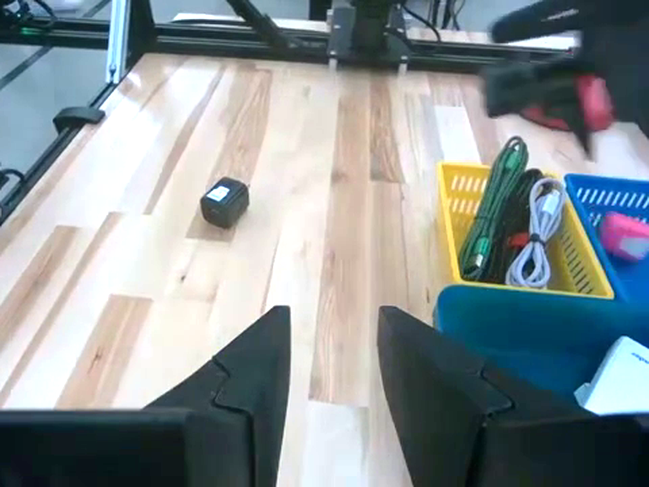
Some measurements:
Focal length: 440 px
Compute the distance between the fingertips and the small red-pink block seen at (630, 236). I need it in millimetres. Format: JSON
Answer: {"value_mm": 407}
